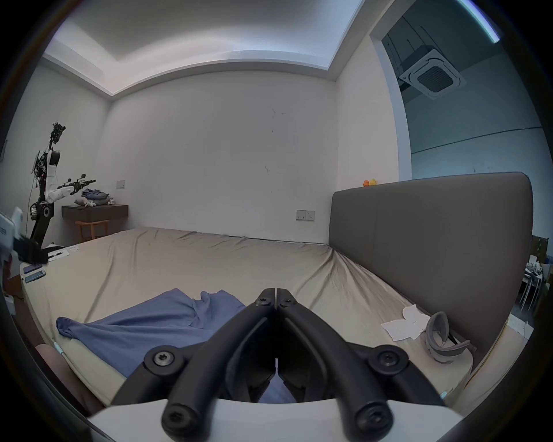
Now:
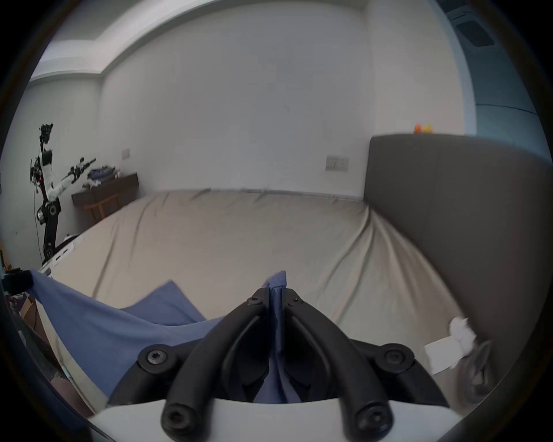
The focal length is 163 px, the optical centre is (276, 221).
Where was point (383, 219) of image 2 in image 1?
[343, 256]
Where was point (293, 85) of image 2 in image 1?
[274, 150]
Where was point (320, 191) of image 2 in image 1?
[291, 238]
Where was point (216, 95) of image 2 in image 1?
[211, 151]
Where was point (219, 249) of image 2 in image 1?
[212, 273]
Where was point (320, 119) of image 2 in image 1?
[292, 179]
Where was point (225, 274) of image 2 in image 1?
[220, 287]
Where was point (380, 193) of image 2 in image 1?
[340, 236]
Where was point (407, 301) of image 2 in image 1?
[361, 301]
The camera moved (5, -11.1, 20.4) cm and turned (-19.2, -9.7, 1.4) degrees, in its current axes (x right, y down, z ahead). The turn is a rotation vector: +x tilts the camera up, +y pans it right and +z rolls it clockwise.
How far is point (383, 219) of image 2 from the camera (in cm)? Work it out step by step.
Match in image 1: (343, 256)
Lens distortion: too large to triangulate
Estimated depth ≈ 79.6 cm
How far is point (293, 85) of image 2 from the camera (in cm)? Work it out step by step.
Match in image 1: (274, 150)
Lens distortion: too large to triangulate
Estimated depth ≈ 92.4 cm
